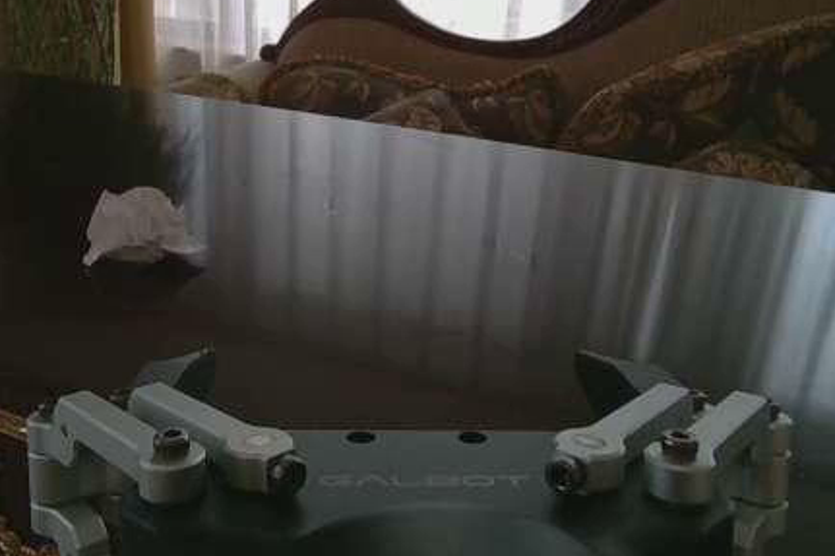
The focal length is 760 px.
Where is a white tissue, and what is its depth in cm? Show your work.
Location: (134, 225)
Edge pixels: (87, 227), (184, 225)
Size in pixels = √((184 − 87)² + (227 − 225)²) = 97 px
Real size ≈ 5.1 cm
Depth = focal length × real size ÷ size in pixels = 760 × 5.1 ÷ 97 = 40.0 cm
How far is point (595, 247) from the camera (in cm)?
45.2
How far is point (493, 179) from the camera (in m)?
0.567
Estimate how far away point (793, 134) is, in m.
1.406
